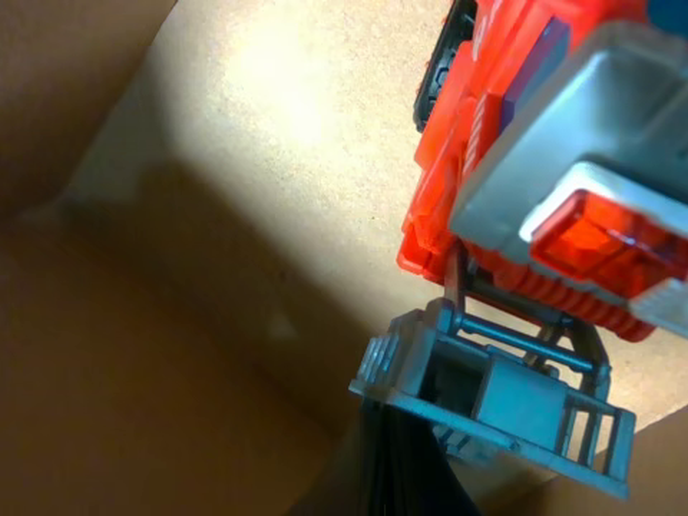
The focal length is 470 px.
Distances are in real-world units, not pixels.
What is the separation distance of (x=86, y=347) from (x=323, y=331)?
0.219 feet

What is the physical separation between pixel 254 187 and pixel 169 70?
0.124 ft

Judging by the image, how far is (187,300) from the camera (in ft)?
0.521

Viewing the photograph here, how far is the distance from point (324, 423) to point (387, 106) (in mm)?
111

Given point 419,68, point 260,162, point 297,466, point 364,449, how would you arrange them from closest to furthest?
point 364,449 < point 419,68 < point 260,162 < point 297,466

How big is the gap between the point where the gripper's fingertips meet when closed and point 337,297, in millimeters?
56

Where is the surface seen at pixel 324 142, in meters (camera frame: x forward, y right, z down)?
(0.127, -0.005, -0.031)

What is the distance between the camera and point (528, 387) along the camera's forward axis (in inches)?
2.83

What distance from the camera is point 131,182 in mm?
146

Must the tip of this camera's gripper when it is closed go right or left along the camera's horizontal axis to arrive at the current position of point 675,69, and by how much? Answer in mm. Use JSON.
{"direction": "right", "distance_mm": 22}

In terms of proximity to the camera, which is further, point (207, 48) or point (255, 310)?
point (255, 310)

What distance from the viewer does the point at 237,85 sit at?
0.127 m

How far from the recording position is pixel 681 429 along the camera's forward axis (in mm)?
129

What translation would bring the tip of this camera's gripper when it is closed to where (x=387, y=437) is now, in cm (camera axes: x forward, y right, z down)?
(-2.1, -0.1, -0.6)

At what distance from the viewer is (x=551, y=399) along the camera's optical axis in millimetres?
71

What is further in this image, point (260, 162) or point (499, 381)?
point (260, 162)

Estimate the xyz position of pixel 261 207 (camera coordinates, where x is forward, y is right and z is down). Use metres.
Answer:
(0.139, -0.024, -0.015)

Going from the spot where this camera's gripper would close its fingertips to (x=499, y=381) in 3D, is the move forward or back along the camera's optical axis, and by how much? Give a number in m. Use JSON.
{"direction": "back", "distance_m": 0.022}

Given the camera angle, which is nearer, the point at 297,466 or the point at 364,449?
the point at 364,449

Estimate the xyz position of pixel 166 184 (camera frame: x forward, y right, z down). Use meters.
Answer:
(0.144, -0.052, -0.022)

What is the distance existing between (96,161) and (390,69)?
9.3cm

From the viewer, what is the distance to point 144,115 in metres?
0.137

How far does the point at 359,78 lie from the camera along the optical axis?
0.388 feet

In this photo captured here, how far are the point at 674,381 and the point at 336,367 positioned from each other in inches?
4.11

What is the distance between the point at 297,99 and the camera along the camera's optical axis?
12.4 centimetres

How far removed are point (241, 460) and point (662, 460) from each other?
4.95 inches

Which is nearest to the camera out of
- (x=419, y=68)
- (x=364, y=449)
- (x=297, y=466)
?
(x=364, y=449)
